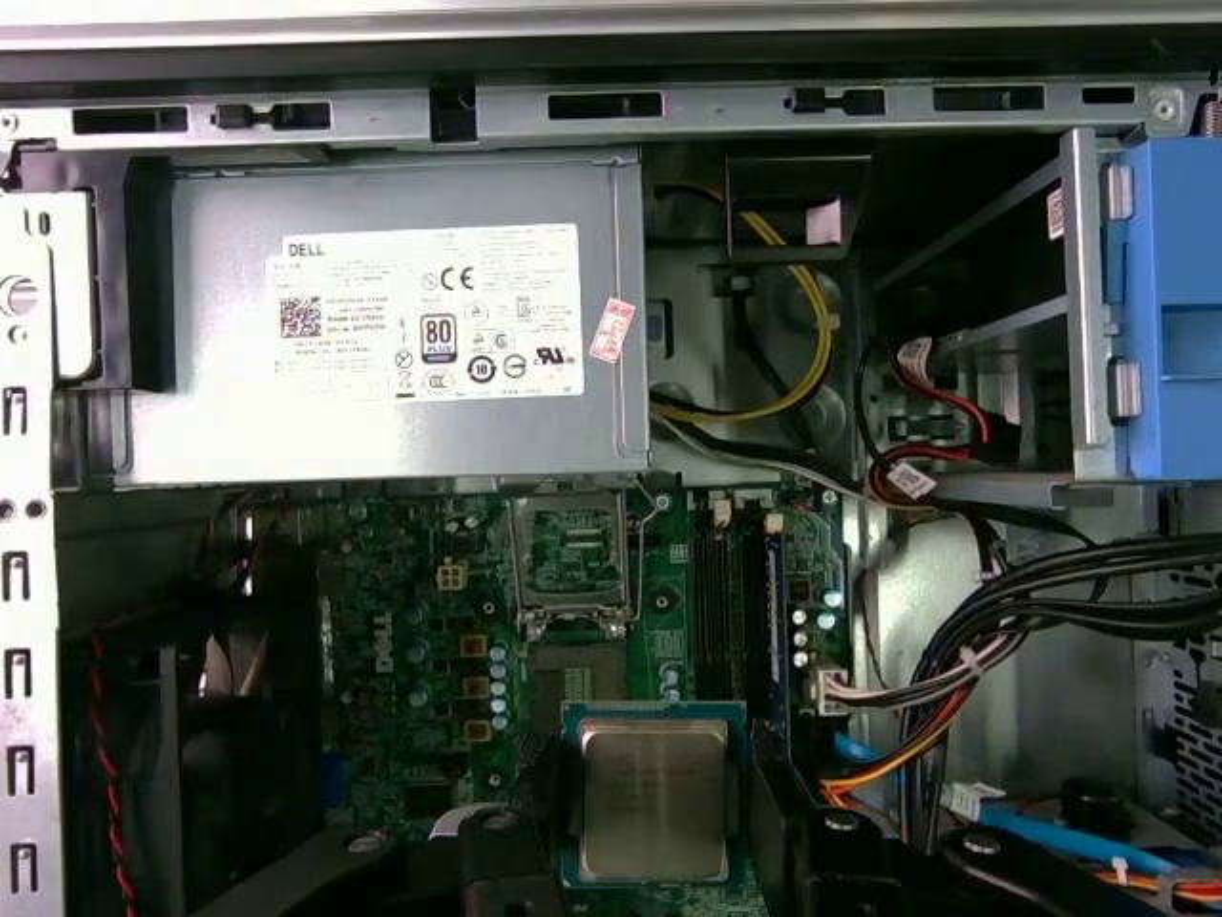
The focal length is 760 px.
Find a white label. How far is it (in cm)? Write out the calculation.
Position in the image: (384, 325)
Endpoints: (277, 322), (578, 309)
Apparent span = √((578 - 277)² + (322 - 309)²) = 301 px
Actual span ≈ 7.5 cm
Distance = focal length · actual span / apparent span = 760 · 7.5 / 301 = 18.9 cm
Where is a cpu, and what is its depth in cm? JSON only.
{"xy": [653, 799], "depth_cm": 14.9}
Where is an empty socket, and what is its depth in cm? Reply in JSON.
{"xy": [575, 673], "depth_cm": 32.6}
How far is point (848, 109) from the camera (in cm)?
17.8
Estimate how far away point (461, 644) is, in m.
0.32
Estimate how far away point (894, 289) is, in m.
0.31
